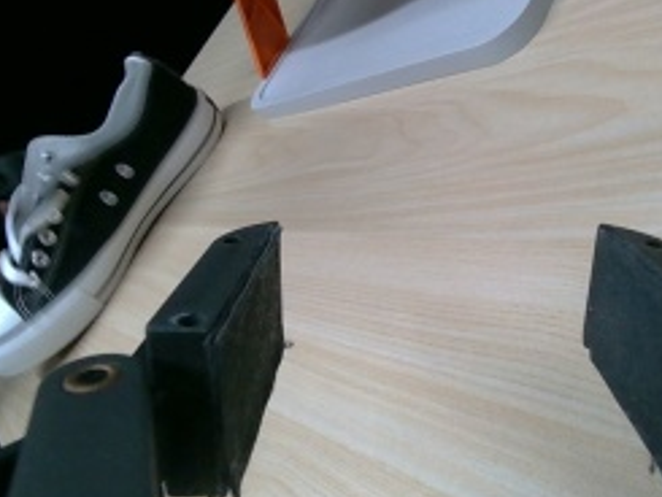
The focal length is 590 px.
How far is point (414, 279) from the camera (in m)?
0.215
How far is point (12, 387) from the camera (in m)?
0.484
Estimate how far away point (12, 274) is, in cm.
40.7
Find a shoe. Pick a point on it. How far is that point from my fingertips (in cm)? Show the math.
Where the fingertips would meet: at (424, 255), depth ≈ 11.2 cm
Shoe: at (106, 176), depth ≈ 41.2 cm
Forward = object depth − fingertip depth = 41.2 − 11.2 = 30.0 cm
Right of the fingertips ≈ -19.9 cm
Down from the fingertips ≈ -3.8 cm
Straight-line distance = √(forward² + right² + down²) = √(30.0² + (-19.9)² + (-3.8)²) = 36.2 cm
